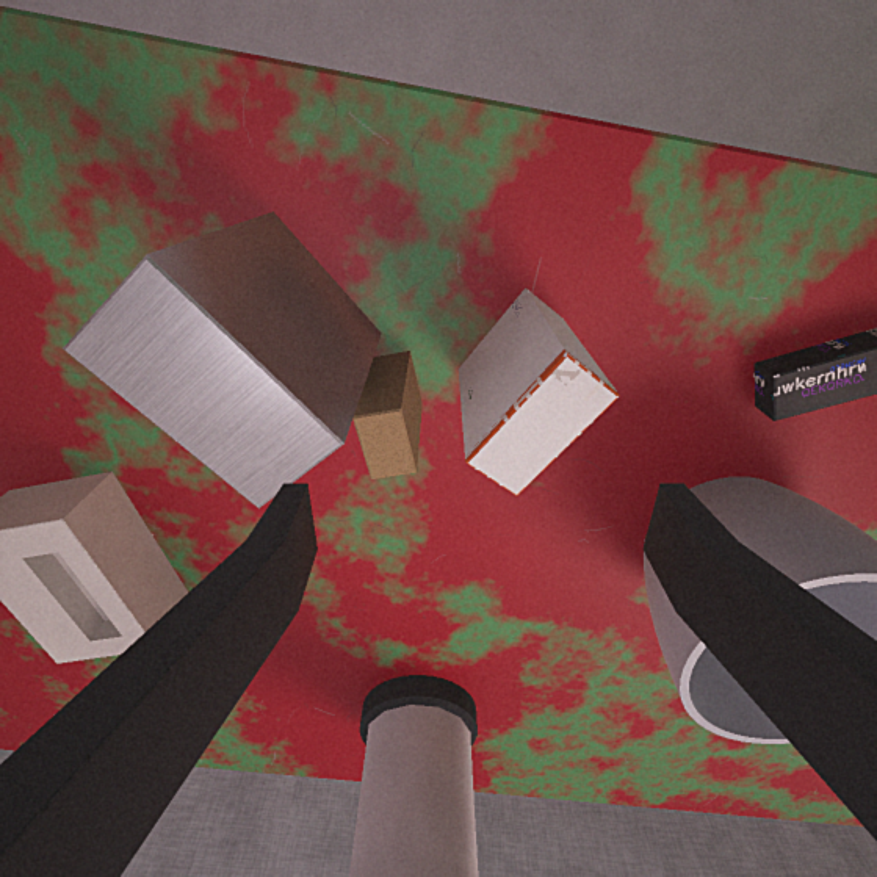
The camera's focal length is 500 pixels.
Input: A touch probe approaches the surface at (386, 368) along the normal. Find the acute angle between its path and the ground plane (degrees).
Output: 0°.
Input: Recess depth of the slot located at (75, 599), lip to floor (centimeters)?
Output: 1.5 cm.
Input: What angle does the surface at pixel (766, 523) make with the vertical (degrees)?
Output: 6°.
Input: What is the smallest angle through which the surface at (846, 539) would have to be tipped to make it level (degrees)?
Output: 87°.
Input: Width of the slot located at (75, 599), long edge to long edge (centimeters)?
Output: 2.1 cm.
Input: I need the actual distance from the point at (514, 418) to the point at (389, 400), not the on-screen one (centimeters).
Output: 5.7 cm.
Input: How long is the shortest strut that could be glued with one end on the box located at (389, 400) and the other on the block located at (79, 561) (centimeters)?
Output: 16.4 cm.
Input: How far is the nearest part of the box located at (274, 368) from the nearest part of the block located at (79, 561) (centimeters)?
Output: 13.6 cm.
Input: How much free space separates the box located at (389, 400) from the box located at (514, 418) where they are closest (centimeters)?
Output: 2.2 cm.
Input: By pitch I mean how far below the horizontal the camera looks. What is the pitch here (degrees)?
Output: 60°.
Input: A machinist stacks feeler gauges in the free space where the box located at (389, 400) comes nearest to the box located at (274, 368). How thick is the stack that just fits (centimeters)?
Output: 0.6 cm.
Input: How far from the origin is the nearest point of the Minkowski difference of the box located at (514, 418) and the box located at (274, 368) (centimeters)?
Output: 4.2 cm.
